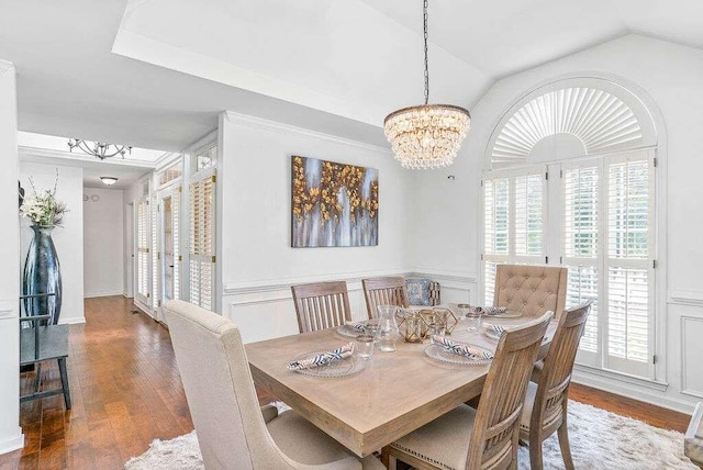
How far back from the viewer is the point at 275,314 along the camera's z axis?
367 cm

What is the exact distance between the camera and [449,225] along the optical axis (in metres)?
4.50

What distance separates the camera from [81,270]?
5863 millimetres

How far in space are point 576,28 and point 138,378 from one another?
16.3ft

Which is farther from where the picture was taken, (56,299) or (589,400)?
(56,299)

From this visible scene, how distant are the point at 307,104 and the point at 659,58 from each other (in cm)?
291

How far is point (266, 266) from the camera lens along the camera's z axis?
3611 mm

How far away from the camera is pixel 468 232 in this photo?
169 inches

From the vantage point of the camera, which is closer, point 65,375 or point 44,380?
point 65,375

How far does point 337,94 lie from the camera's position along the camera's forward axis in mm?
3449

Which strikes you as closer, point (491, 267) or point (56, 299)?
point (491, 267)

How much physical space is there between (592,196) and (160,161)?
19.2ft

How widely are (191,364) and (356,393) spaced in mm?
600

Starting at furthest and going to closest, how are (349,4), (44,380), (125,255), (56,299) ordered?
(125,255)
(56,299)
(44,380)
(349,4)

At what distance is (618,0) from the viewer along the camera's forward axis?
8.45 feet

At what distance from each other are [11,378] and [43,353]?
0.53 metres

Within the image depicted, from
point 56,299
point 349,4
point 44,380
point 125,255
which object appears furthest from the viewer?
point 125,255

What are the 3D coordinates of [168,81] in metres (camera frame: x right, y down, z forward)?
(-1.34, -1.12, 2.70)

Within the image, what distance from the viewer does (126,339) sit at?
4.85 metres

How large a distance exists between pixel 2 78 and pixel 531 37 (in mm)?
3896

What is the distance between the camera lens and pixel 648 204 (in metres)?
3.02

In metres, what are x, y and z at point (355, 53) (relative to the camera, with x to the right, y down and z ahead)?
(0.03, -1.53, 3.09)

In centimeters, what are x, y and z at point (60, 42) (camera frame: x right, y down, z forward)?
(-170, -113, 215)
